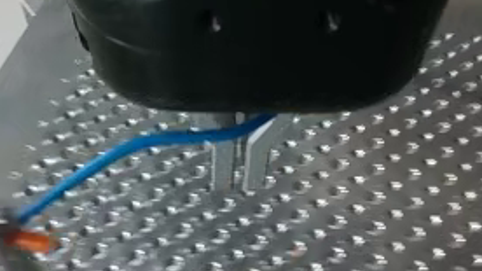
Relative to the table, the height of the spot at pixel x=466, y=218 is 0.000 metres.
